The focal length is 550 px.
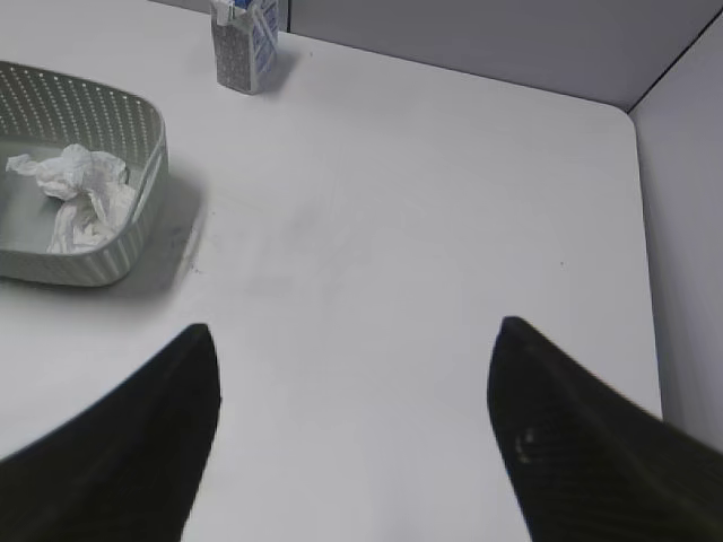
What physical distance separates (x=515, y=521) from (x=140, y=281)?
0.339 m

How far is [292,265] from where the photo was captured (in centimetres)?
47.2

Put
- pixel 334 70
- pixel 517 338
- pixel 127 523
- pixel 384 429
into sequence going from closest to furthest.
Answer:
pixel 127 523 → pixel 517 338 → pixel 384 429 → pixel 334 70

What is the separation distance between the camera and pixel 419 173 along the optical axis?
53.3 cm

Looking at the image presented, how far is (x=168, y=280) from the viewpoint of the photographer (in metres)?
0.453

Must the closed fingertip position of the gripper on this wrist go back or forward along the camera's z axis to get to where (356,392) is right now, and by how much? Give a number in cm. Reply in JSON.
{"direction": "forward", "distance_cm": 30.8}

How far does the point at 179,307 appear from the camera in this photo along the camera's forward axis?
0.443 m

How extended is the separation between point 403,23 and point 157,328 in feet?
1.237

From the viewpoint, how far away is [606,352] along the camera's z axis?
0.471 m

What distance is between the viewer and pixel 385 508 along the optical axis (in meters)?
0.395

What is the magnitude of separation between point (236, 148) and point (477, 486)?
35.4 centimetres

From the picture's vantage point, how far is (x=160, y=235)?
1.541 ft

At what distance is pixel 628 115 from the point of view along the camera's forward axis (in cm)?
60.9

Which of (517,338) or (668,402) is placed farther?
(668,402)

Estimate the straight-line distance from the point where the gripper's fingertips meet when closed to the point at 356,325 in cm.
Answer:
33.6

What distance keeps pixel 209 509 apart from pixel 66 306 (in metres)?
0.190

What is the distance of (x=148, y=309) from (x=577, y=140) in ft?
1.456

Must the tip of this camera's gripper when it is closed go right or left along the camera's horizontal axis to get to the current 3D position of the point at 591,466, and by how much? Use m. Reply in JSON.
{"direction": "right", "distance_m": 0.032}

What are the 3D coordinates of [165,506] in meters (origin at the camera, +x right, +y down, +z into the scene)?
(-0.032, 0.041, 0.090)

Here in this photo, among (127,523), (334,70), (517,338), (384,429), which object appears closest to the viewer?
(127,523)

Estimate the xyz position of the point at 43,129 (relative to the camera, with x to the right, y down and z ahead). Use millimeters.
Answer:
(-266, -101, 464)

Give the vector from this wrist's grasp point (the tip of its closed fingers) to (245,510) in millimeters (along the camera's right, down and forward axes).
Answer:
(-80, 154, 263)

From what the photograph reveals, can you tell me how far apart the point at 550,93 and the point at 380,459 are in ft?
1.383

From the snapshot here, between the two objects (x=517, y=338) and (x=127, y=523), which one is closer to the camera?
(x=127, y=523)

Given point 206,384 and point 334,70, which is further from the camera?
point 334,70

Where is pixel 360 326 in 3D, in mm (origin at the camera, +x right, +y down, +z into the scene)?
(-2, 63, 455)

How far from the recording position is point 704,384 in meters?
0.449
